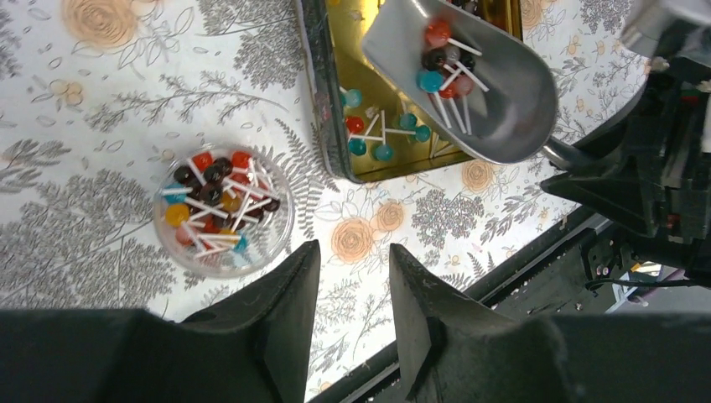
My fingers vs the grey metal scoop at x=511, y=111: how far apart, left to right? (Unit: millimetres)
117 to the right

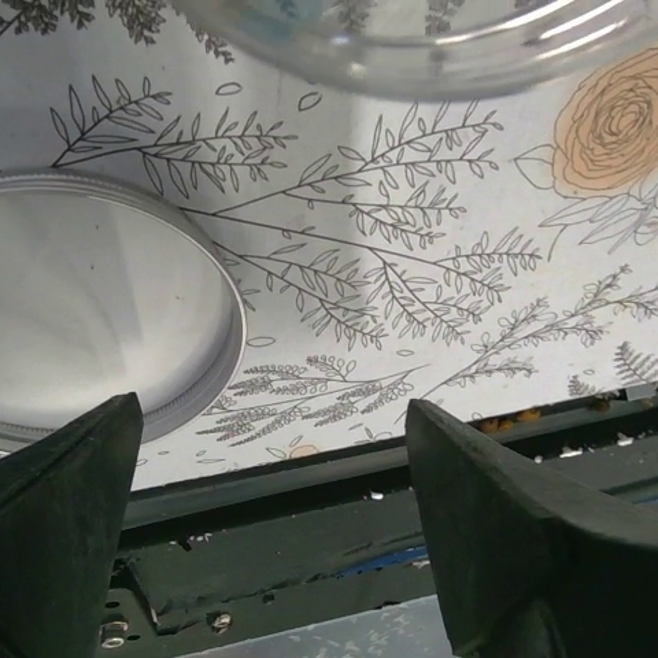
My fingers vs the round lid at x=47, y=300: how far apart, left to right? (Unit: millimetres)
53 to the left

